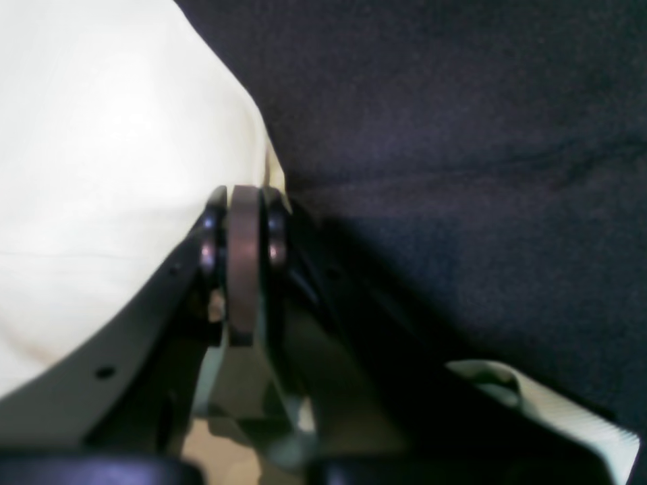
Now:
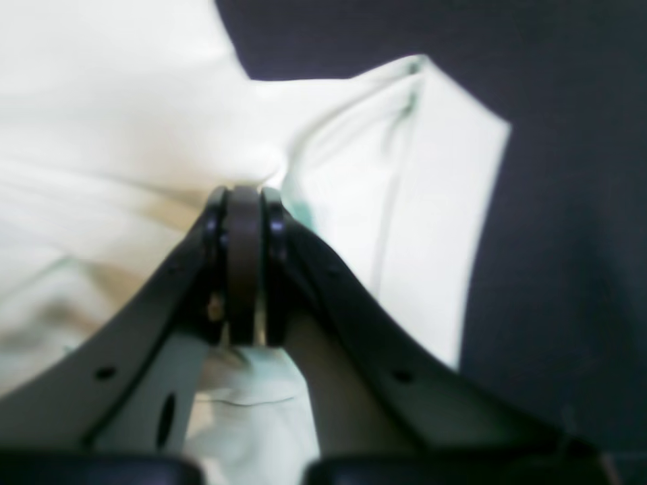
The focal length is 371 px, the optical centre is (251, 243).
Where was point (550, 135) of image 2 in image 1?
out of view
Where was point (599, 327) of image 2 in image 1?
out of view
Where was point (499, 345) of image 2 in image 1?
out of view
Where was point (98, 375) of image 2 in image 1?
on the gripper
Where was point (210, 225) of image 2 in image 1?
on the gripper
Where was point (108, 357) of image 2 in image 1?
on the gripper
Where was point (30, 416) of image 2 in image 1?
on the gripper
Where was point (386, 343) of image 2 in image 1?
on the gripper
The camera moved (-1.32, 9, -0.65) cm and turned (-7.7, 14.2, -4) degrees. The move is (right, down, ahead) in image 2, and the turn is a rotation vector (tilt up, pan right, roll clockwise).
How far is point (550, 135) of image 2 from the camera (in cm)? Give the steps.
Same point in image 1: out of view, so can't triangulate
Estimated depth ≈ 14.8 cm
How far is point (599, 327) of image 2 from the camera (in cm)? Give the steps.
Same point in image 1: out of view, so can't triangulate
Estimated depth ≈ 17.1 cm
